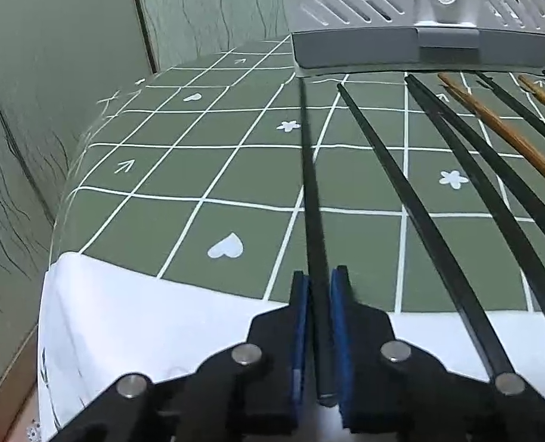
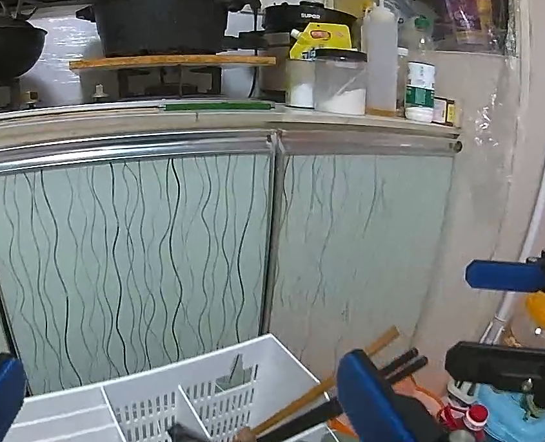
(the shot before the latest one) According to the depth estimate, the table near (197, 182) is 195mm from the camera.
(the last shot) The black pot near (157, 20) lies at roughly 676mm from the camera.
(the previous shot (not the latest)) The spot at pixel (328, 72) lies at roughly 284mm from the camera.
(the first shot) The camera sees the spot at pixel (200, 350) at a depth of 116mm.
